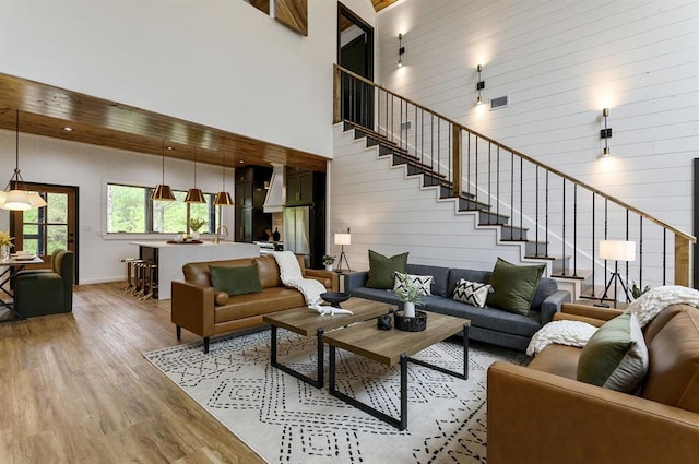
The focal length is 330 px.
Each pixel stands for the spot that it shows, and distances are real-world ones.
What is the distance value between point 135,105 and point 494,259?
470 cm

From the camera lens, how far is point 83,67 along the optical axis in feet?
11.4

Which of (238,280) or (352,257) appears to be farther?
(352,257)

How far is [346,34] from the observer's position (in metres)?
7.86

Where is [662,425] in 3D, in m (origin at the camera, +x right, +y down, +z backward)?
(1.07, 0.66, -1.14)

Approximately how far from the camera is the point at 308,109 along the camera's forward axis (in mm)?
5730

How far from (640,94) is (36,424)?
262 inches

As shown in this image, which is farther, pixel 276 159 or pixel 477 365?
pixel 276 159

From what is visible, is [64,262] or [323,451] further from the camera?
[64,262]

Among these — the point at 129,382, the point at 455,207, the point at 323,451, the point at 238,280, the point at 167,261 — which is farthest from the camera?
the point at 167,261

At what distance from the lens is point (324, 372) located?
2.92m

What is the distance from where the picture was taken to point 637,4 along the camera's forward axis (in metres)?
4.19

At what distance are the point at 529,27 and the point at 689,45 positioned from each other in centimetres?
194

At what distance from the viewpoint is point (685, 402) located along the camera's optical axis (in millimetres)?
1159

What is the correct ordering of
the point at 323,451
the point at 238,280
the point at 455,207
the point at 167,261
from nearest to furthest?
1. the point at 323,451
2. the point at 238,280
3. the point at 455,207
4. the point at 167,261

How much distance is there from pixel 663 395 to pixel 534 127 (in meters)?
4.62

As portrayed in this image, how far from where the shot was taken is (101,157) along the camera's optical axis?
7332 mm

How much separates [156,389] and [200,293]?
3.00ft

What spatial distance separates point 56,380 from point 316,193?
5.17 m

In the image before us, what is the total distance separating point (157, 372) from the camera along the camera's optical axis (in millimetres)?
2855

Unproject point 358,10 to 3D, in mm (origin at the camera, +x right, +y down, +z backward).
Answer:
(191, -4551, -6848)

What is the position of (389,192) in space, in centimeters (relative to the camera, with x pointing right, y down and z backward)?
(65, -64, -546)

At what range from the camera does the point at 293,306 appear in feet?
13.1
